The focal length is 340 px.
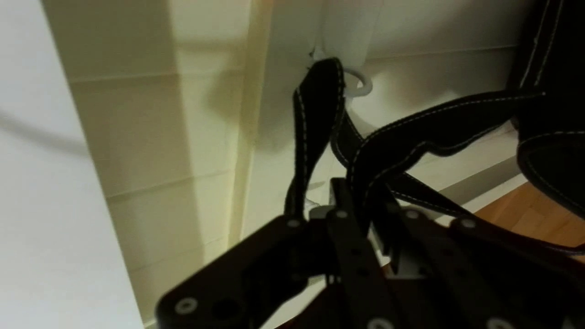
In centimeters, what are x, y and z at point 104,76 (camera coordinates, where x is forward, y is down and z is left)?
(17.8, -4.8, 10.1)

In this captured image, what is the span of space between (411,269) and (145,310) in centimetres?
30.2

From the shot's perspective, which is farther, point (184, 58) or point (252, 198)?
point (252, 198)

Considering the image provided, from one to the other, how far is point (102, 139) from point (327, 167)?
0.18m

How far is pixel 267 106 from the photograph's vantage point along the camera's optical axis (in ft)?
0.74

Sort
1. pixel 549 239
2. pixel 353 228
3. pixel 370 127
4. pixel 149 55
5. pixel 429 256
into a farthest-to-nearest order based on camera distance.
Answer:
pixel 549 239 → pixel 370 127 → pixel 149 55 → pixel 353 228 → pixel 429 256

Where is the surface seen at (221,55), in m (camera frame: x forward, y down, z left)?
(0.209, -0.068, 0.046)

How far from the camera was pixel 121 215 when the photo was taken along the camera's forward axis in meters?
0.24

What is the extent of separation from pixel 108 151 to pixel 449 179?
0.56 metres

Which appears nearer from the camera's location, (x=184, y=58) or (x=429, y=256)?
(x=429, y=256)

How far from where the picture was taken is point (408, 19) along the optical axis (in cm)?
28.2

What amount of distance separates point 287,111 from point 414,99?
18.3 cm

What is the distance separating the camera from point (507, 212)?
51.40 inches

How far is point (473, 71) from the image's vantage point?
0.39 metres

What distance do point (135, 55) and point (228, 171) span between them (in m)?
0.12

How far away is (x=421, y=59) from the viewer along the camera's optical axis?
32.5 cm

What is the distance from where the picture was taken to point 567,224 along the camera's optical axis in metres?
1.15

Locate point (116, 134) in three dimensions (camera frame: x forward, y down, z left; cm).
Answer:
(20.2, -1.9, 10.8)

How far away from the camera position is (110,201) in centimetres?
22.9

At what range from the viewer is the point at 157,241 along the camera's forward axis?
278 mm

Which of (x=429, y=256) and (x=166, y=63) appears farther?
(x=166, y=63)

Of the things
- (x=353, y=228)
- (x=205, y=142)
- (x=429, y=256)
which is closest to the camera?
(x=429, y=256)

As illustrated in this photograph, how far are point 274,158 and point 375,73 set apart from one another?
0.400 ft
